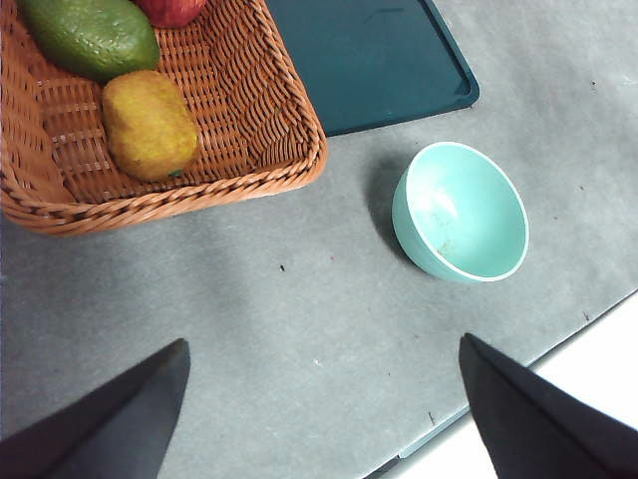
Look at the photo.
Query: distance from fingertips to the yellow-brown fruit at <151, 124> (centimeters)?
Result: Distance is 20.7 cm.
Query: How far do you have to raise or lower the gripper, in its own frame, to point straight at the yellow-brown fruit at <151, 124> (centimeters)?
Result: Shift 4.1 cm up.
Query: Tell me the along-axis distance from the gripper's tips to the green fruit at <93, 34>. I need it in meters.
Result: 0.197 m ahead.
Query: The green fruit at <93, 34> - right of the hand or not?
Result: No
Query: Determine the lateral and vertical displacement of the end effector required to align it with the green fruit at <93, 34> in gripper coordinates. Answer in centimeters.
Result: Go 14.3 cm left and 9.1 cm up.
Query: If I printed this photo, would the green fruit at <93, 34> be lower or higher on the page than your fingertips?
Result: The green fruit at <93, 34> is higher in the photo.
